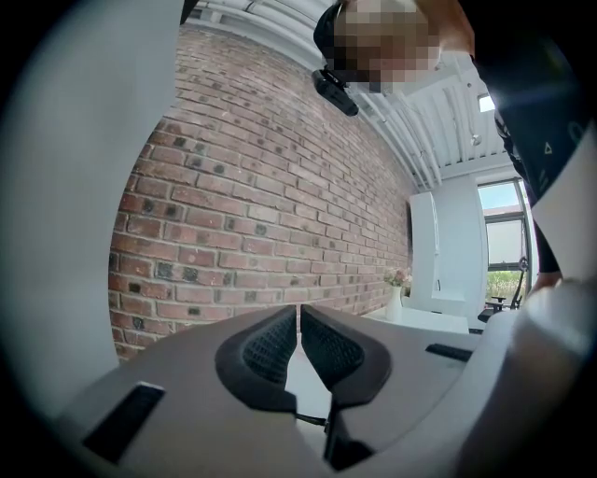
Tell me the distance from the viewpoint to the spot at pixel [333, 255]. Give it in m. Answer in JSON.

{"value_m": 0.716}

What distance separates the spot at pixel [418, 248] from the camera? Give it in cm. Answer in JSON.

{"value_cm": 144.9}

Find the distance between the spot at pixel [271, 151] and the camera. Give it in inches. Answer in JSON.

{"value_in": 21.7}

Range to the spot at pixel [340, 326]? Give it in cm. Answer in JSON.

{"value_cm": 6.9}

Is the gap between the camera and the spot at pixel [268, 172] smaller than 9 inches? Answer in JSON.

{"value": false}

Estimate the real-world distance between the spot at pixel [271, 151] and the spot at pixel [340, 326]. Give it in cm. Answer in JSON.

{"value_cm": 65.4}

